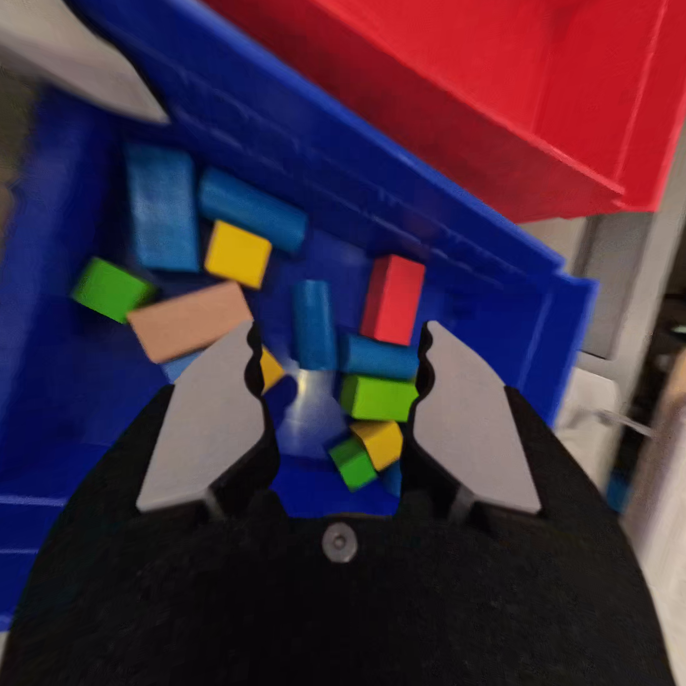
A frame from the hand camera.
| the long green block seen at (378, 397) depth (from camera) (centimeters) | 21.7 |
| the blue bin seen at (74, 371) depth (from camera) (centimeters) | 17.5 |
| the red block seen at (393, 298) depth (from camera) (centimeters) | 21.1 |
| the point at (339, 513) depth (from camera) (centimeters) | 19.5 |
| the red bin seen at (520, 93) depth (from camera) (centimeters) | 25.6 |
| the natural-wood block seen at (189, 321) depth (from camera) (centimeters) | 16.8 |
